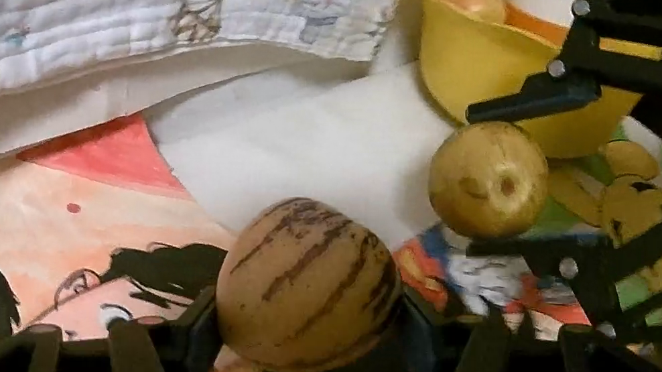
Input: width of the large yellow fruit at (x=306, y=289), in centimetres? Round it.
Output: 5 centimetres
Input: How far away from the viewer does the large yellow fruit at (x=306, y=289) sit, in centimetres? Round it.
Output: 13 centimetres
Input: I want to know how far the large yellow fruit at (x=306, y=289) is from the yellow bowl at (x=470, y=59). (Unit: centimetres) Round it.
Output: 23 centimetres
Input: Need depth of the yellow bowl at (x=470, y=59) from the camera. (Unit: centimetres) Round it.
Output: 30 centimetres
